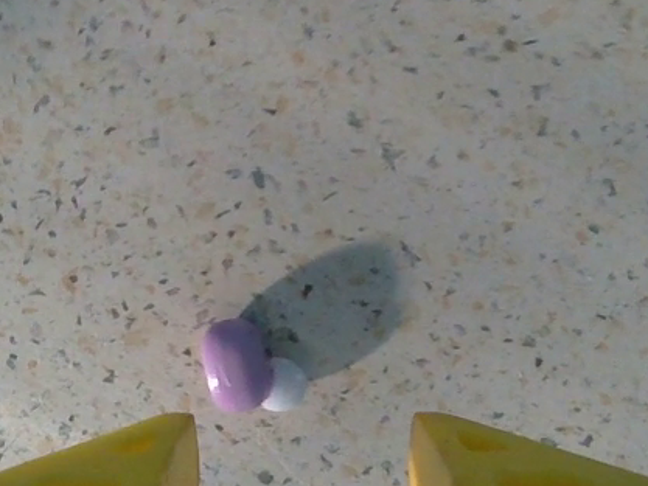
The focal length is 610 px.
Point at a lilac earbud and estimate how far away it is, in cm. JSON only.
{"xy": [246, 379], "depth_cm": 13.5}
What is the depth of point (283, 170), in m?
0.145
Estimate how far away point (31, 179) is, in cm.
14.5
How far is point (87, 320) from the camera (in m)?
0.148
